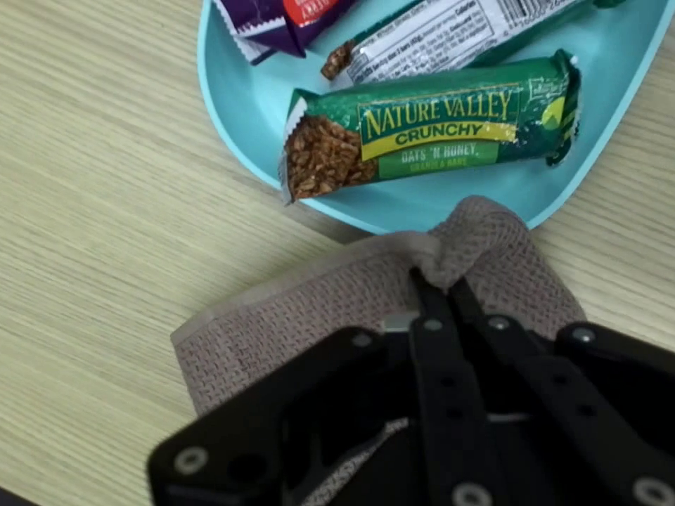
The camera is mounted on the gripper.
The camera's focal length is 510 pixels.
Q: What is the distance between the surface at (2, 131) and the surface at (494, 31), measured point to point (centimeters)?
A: Estimated: 27.3 cm.
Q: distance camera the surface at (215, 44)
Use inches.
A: 9.4 in from the camera.
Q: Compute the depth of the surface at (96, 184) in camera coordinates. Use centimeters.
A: Roughly 29.6 cm from the viewpoint.
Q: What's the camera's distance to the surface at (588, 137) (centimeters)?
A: I'd estimate 22.2 cm.
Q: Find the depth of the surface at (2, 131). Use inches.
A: 11.7 in from the camera.
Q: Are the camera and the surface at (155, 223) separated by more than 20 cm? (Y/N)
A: Y
